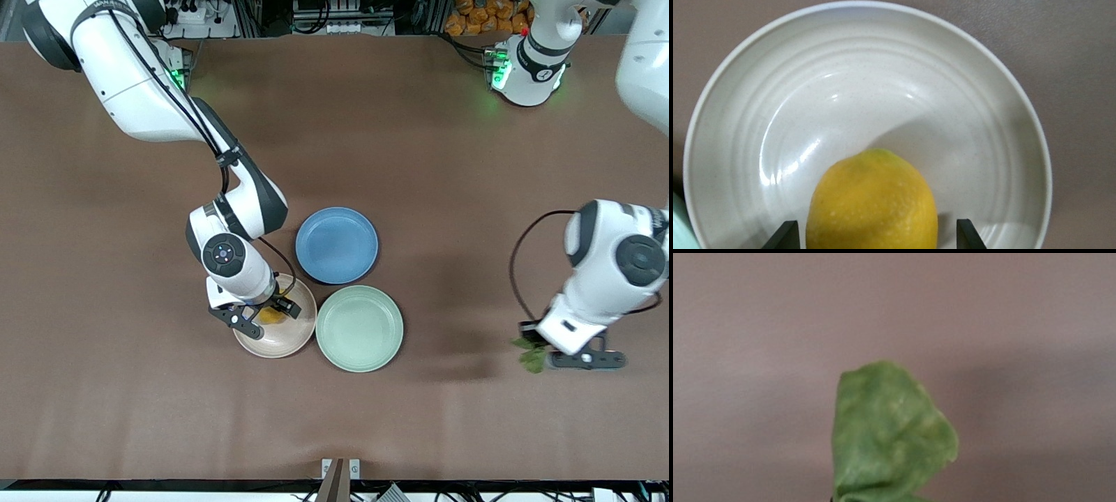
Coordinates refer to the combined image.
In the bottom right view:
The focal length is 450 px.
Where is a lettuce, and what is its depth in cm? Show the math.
Location: (890, 457)
Endpoints: (832, 454), (957, 449)
Size in the image = sqrt((957 - 832)**2 + (454 - 449)**2) = 125 px
Real size ~ 4.8 cm
Distance from the camera = focal length * real size / size in the image = 450 * 4.8 / 125 = 17.3 cm
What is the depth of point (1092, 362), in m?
0.283
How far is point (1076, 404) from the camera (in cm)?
28.2
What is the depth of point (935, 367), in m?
0.284
